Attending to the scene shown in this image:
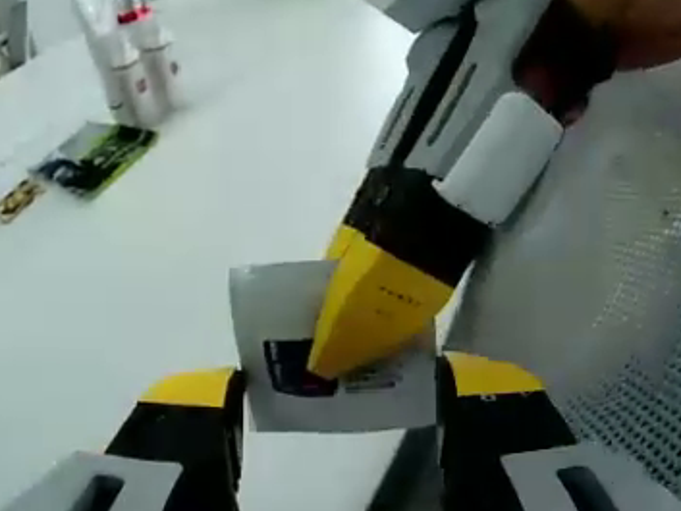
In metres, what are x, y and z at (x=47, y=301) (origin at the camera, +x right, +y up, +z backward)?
(-0.219, -0.046, -0.251)

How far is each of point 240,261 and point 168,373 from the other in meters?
0.091

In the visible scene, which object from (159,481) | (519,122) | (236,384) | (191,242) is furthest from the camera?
(191,242)

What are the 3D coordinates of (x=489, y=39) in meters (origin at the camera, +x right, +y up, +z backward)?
(0.039, 0.054, -0.089)

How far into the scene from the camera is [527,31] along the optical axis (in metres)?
0.079

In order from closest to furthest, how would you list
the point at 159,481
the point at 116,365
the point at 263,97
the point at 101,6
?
the point at 159,481
the point at 116,365
the point at 101,6
the point at 263,97

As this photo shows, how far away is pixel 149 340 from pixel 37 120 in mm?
486

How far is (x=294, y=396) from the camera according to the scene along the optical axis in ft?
0.395

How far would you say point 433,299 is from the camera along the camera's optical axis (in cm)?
10.3

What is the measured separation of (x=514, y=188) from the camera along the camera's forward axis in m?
0.086

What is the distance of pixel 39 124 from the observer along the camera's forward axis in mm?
462

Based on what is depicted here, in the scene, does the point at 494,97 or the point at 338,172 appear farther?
the point at 338,172

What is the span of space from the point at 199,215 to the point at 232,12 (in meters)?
0.663

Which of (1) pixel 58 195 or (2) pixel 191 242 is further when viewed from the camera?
(1) pixel 58 195

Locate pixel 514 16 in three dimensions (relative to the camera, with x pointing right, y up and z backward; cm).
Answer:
(4.3, 5.6, -8.1)

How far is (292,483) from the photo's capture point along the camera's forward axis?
17.5cm

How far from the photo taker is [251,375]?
0.120 metres

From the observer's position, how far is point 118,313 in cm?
24.5

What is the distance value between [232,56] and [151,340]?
18.19 inches

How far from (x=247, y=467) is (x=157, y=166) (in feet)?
0.941

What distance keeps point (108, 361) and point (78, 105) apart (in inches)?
18.17

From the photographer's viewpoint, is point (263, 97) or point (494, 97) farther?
point (263, 97)

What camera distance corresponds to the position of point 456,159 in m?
0.089
